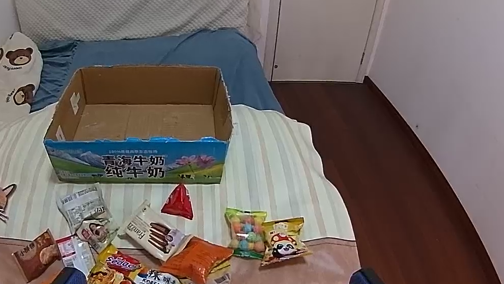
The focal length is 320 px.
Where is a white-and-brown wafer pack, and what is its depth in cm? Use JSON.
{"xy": [147, 228], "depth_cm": 52.9}
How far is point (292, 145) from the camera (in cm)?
72.6
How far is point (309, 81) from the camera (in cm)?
235.8
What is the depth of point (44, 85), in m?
1.40
